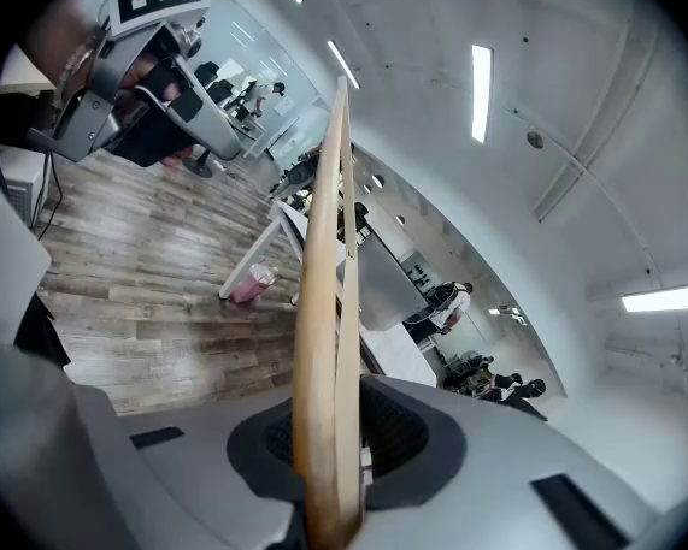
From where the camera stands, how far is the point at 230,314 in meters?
1.26

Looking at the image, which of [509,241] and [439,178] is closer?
[509,241]

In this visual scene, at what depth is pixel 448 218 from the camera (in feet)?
11.03

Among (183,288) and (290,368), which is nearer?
(183,288)

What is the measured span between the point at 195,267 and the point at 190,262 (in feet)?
0.19

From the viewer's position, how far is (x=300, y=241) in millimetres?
908

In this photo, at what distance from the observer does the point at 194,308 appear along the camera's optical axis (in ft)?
3.42

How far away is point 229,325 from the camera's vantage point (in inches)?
46.81

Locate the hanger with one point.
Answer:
(323, 276)

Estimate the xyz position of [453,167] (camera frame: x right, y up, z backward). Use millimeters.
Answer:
(2430, 2437, -3391)

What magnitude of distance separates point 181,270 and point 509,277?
4.53 metres

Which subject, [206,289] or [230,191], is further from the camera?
[230,191]

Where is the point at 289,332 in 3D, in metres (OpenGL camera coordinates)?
(-0.513, -0.541, -1.624)

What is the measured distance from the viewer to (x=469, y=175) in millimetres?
3203

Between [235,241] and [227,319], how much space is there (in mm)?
1026

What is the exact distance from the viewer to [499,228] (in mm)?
2836

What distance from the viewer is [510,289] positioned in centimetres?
259.8

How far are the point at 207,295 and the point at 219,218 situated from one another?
3.765 feet
